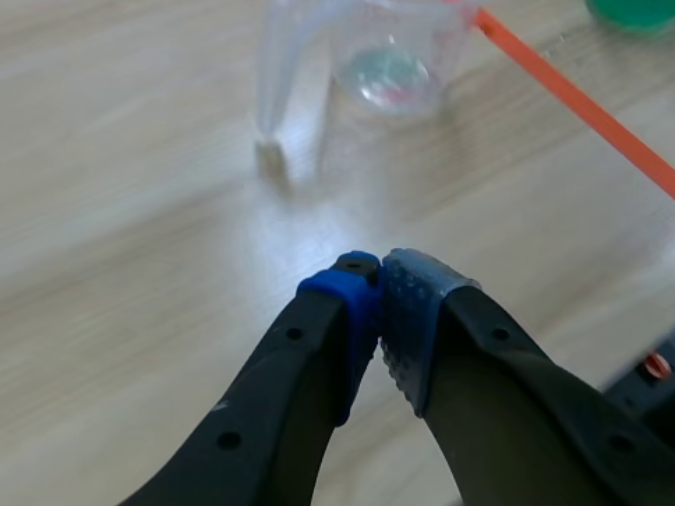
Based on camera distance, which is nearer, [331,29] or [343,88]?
[331,29]

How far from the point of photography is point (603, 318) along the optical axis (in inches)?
10.99

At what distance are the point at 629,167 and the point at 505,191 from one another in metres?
0.085

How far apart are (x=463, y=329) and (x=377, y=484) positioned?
0.537 ft

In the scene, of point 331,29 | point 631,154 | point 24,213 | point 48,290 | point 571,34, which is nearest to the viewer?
point 48,290

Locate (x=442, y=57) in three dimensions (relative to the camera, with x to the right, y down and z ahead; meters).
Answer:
(0.059, -0.110, 0.309)

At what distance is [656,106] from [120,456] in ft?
1.245

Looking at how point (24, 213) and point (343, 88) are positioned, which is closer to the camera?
point (24, 213)

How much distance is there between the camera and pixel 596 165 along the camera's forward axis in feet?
1.092

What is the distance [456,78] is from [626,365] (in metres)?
0.206

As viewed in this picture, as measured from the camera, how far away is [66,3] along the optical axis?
1.228 feet

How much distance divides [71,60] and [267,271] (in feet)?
0.653

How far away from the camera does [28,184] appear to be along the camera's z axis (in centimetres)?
29.4

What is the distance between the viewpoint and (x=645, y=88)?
37.2cm

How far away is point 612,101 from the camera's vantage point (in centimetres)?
36.3

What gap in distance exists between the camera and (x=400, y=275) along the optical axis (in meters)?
0.114

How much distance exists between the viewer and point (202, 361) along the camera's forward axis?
0.252 meters

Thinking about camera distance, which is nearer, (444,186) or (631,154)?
(444,186)

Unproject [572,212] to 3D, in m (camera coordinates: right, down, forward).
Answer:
(0.134, -0.023, 0.312)

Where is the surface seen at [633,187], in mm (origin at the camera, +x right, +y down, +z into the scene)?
(177, -39, 326)

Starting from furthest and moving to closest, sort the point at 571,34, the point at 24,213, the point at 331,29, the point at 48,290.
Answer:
the point at 571,34 > the point at 331,29 > the point at 24,213 > the point at 48,290

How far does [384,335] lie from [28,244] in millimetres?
226

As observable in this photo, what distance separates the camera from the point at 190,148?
31.6 centimetres
